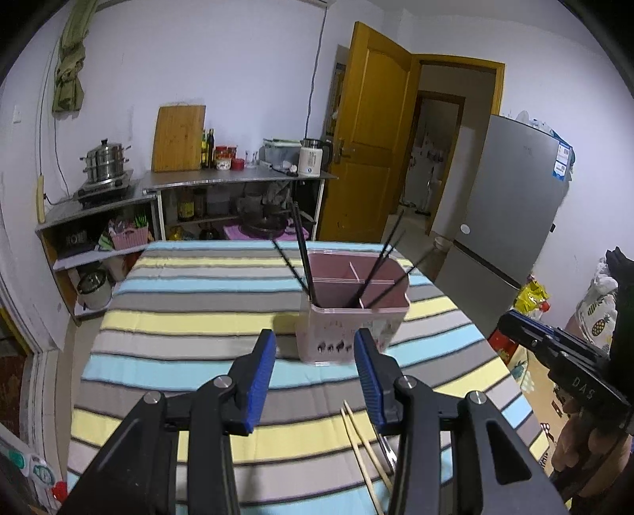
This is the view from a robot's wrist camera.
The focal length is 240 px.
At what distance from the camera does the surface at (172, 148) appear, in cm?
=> Its depth is about 118.8 cm.
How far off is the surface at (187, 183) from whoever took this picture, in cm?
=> I'd estimate 104.3 cm.
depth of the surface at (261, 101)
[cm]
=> Approximately 137.3 cm.
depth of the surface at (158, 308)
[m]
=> Approximately 0.374 m.
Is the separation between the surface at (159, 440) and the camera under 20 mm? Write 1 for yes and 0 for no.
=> 0
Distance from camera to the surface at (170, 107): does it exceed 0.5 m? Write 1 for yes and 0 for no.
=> 1
